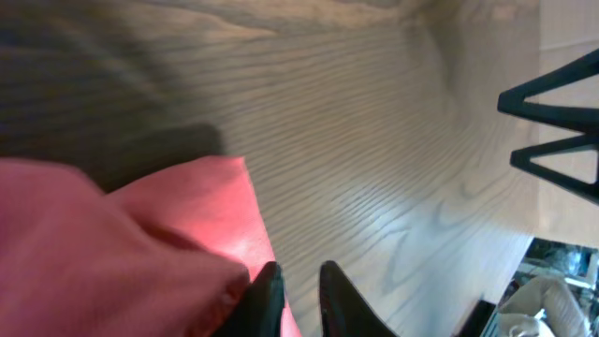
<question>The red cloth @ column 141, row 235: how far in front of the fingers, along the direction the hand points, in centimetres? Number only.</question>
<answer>2.7</answer>
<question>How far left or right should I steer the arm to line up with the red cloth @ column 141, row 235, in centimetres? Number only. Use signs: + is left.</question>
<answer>6.4</answer>
